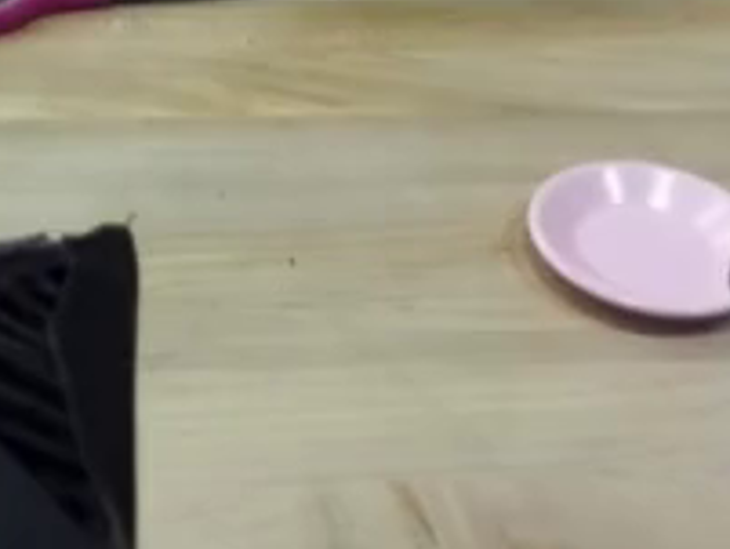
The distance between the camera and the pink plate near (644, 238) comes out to 18.6 inches.
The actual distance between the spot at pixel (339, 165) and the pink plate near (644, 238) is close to 4.3 inches.
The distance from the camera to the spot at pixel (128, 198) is 18.5 inches.
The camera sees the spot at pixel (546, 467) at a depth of 15.6 inches.
